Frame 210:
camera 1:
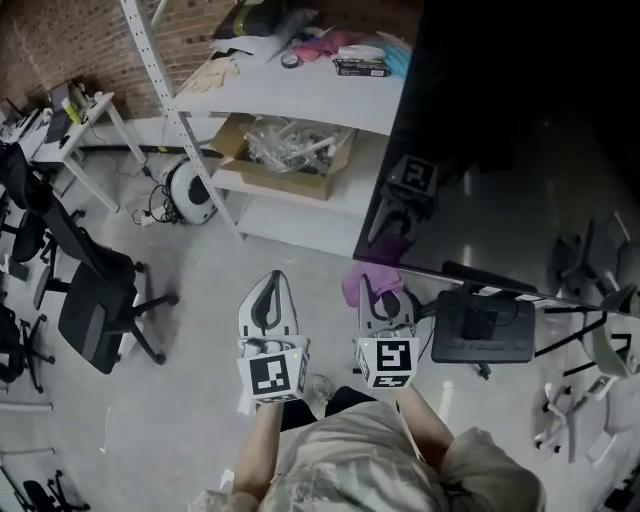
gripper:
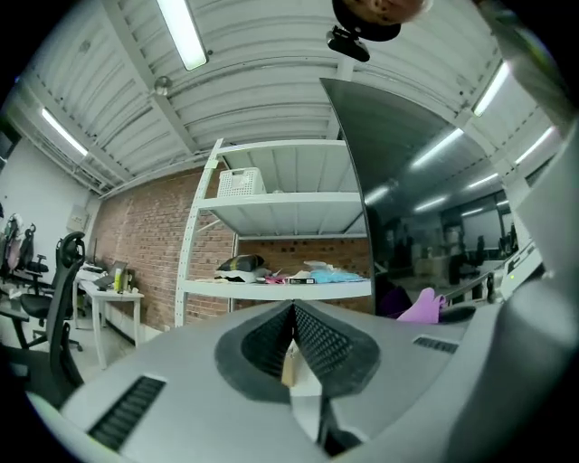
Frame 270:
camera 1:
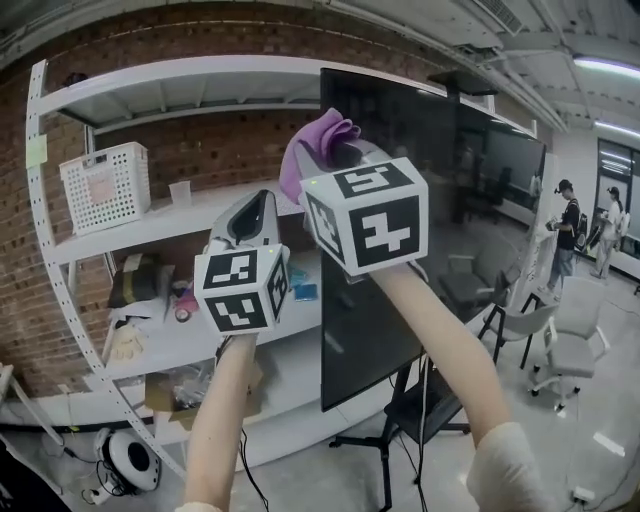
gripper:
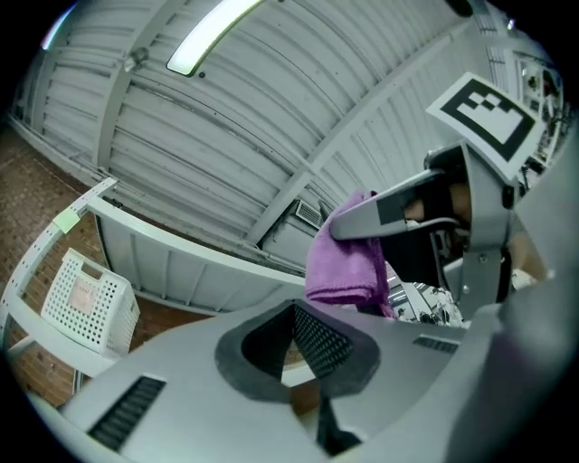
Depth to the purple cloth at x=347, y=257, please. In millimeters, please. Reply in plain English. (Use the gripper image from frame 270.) It's about 124 mm away.
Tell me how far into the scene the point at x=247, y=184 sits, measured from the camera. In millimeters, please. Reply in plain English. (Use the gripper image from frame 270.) I'd estimate 1331 mm.
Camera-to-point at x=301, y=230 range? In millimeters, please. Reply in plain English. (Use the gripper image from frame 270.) Roughly 1517 mm.
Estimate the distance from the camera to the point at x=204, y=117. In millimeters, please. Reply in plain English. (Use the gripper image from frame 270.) I'd say 844 mm.
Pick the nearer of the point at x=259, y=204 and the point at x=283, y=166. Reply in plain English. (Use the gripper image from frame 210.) I'd say the point at x=259, y=204.
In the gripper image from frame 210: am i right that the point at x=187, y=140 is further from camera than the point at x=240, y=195 yes
